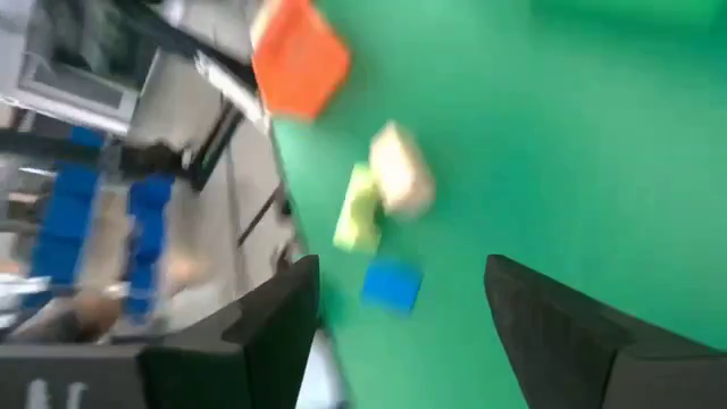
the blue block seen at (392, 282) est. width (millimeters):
41
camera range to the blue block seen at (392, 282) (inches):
11
